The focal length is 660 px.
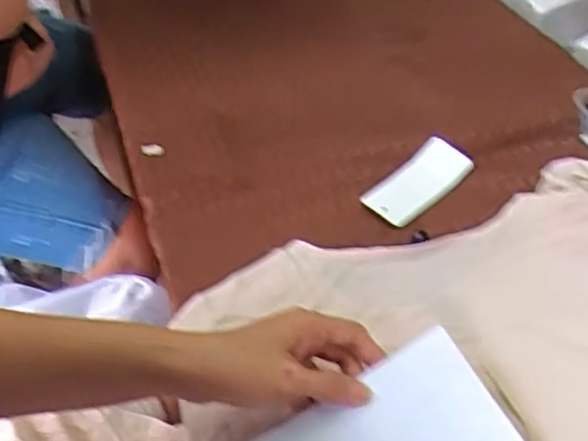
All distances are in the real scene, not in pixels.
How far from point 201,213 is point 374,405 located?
0.887 ft

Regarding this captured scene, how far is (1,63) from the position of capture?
921 mm

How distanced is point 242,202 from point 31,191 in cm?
38.7

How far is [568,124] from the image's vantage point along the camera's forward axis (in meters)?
0.683

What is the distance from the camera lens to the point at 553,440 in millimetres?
467

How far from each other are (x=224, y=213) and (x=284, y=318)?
0.210 m

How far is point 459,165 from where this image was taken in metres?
0.647

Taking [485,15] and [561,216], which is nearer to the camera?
[561,216]

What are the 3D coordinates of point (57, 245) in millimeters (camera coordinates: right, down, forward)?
(-314, 34, 890)

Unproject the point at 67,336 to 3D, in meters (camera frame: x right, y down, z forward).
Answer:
(-0.140, 0.072, 0.412)

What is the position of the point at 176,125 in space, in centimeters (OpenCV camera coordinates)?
(-12.7, -10.3, 72.0)

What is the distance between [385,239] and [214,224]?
0.164 metres

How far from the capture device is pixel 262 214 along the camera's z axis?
62.2cm

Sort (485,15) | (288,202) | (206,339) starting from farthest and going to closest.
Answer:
(485,15)
(288,202)
(206,339)

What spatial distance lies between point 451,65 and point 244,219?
0.419 m

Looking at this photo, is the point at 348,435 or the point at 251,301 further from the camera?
the point at 251,301

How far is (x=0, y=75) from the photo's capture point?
91.1 centimetres

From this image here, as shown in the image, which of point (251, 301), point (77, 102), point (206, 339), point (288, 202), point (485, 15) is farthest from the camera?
point (77, 102)

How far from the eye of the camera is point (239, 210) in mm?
633

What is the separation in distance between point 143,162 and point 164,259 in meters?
0.123

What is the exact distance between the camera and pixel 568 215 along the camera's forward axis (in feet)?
1.889

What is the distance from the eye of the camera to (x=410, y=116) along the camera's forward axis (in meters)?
0.903
